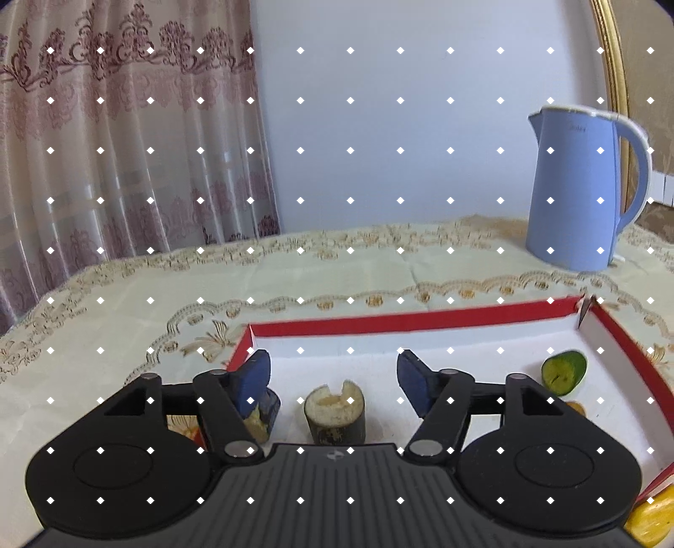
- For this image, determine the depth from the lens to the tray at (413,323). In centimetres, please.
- The tray at (413,323) sits 24.5 centimetres from the camera.
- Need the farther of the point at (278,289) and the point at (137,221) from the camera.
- Comparing how far the point at (278,289) and the point at (137,221) are from the camera, the farther is the point at (137,221).
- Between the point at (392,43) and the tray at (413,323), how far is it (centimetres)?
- distance from the tray at (413,323) to the point at (392,43) is roughly 100.0 centimetres
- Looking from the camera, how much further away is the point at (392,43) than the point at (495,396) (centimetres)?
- The range offset of the point at (392,43) beyond the point at (495,396) is 72.8 centimetres.
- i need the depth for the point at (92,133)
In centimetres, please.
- The distance between the lens and the point at (92,133) is 58.5 centimetres.
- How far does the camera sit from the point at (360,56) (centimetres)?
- The point at (360,56) lies at roughly 87.6 centimetres from the camera.
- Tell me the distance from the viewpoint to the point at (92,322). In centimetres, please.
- In this image, the depth of the point at (92,322) is roughly 34.0 centimetres.
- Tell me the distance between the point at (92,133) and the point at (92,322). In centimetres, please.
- The distance of the point at (92,133) from the point at (92,322) is about 59.7 centimetres.
